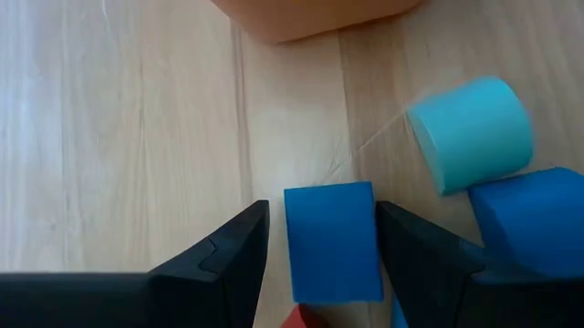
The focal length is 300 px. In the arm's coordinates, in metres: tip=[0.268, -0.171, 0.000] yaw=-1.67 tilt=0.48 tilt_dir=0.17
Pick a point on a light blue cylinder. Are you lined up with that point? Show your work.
Light blue cylinder: pixel (471, 134)
Going straight down, the gripper lands at: (321, 218)
Error right in the image: about 0.049 m
Error up in the image: about 0.028 m
Image right, in the arm's axes = (cos(yaw), sin(yaw)) = (cos(-1.67), sin(-1.67)) = (-0.099, -0.995)
Image up, in the arm's axes = (-sin(yaw), cos(yaw)) = (0.995, -0.099)
Move = error right * image right + error up * image up = 0.049 * (-0.099, -0.995) + 0.028 * (0.995, -0.099) = (0.023, -0.052) m
Goal = tip + move = (0.268, -0.171) + (0.023, -0.052) = (0.291, -0.223) m
Length of the move = sqrt(0.023^2 + (-0.052)^2) = 0.057 m
Lined up (within 0.02 m)? 0.057 >= 0.02, so no
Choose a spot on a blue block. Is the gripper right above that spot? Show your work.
Blue block: pixel (332, 239)
Going straight down, the gripper lands at: (321, 218)
Error right in the image: about 0.004 m
Error up in the image: about -0.007 m
Image right, in the arm's axes = (cos(yaw), sin(yaw)) = (cos(-1.67), sin(-1.67)) = (-0.099, -0.995)
Image up, in the arm's axes = (-sin(yaw), cos(yaw)) = (0.995, -0.099)
Move = error right * image right + error up * image up = 0.004 * (-0.099, -0.995) + (-0.007) * (0.995, -0.099) = (-0.007, -0.003) m
Goal = tip + move = (0.268, -0.171) + (-0.007, -0.003) = (0.261, -0.174) m
Length of the move = sqrt((-0.007)^2 + (-0.003)^2) = 0.008 m
Lined up (within 0.02 m)? 0.008 < 0.02, so yes
